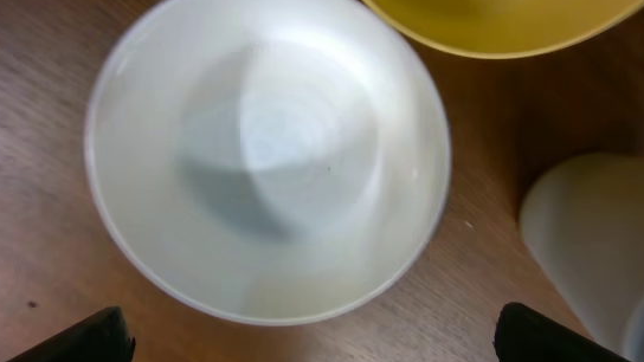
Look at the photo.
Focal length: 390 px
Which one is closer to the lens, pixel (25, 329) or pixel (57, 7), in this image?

pixel (57, 7)

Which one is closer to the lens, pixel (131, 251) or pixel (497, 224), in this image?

pixel (131, 251)

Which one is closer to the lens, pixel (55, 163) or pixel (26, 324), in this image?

pixel (55, 163)

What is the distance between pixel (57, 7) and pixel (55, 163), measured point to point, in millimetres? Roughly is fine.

67

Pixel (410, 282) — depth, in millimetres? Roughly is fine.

195

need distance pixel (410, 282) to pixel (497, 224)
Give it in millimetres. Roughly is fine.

51

